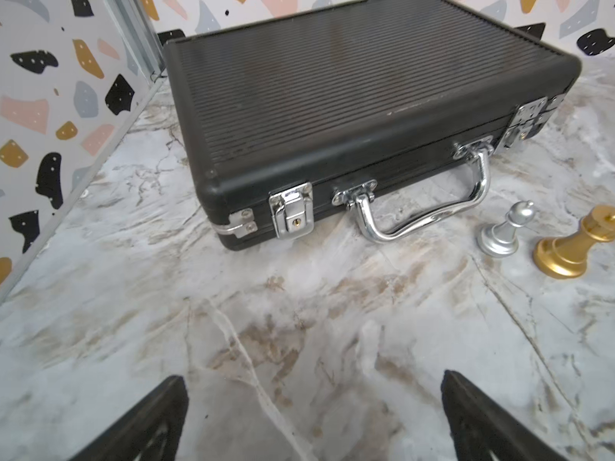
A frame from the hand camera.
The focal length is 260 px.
Prompt: Which object, pixel column 206, row 107 or pixel column 244, row 178, has more distance to the camera? Use a full sentence.
Response: Of the two, pixel column 206, row 107 and pixel column 244, row 178, the farther is pixel column 206, row 107.

Prompt: Give an estimate of the distance between pixel column 297, row 238 and pixel column 206, row 107. Use a full sentence.
Response: The 3D distance between pixel column 297, row 238 and pixel column 206, row 107 comes to 10.9 cm.

Prompt: What is the distance between the camera and pixel column 41, row 42? Use a full sentence.
Response: Relative to the camera, pixel column 41, row 42 sits at a depth of 27.7 cm.

